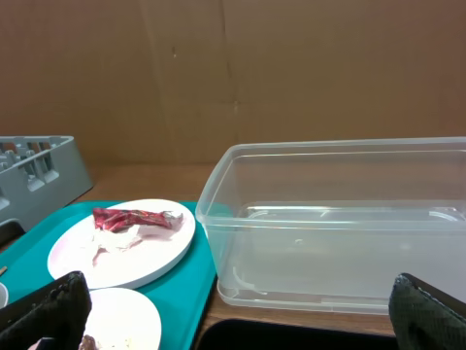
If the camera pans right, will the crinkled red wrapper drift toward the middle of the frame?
no
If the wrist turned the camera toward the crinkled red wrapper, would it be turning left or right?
left
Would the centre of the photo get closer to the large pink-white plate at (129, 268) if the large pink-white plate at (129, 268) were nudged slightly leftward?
no
